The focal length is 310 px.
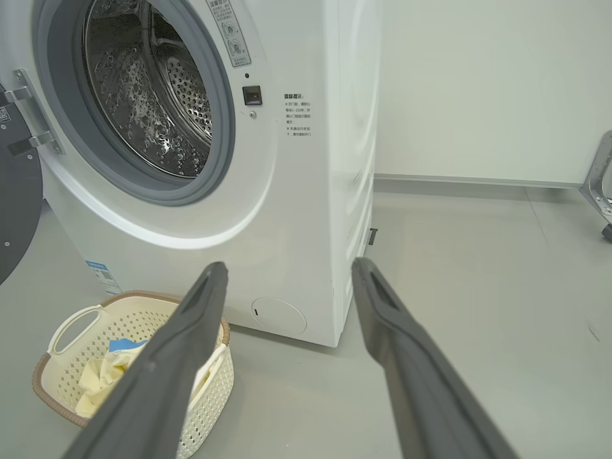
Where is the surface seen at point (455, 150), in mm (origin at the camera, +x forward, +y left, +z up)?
(941, -435, 228)

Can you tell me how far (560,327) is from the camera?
0.622 metres

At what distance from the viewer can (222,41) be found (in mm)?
346

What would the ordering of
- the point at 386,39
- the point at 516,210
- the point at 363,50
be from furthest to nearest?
the point at 516,210 → the point at 386,39 → the point at 363,50

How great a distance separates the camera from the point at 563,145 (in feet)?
2.853

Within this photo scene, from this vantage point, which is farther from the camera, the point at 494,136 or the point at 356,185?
the point at 494,136

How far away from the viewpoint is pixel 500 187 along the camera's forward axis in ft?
3.498

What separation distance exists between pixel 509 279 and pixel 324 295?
490 mm

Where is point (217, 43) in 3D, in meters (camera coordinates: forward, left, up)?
(0.349, 0.099, 0.208)

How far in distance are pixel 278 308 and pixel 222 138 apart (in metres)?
0.312

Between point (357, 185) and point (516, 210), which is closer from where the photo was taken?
point (357, 185)

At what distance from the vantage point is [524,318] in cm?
64.8

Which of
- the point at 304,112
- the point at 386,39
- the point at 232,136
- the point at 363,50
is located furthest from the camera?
the point at 386,39

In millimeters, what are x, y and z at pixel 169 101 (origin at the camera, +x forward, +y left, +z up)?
(624, 273, 256)

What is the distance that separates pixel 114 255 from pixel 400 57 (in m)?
0.843

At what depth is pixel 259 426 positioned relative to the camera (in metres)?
0.515

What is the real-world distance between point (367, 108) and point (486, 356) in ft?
1.641

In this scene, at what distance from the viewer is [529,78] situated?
0.802 meters

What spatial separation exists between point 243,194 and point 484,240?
695 millimetres

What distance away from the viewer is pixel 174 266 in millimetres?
598

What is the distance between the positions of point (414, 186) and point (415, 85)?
36.1cm

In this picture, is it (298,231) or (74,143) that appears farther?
(74,143)

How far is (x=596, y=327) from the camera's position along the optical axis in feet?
2.018
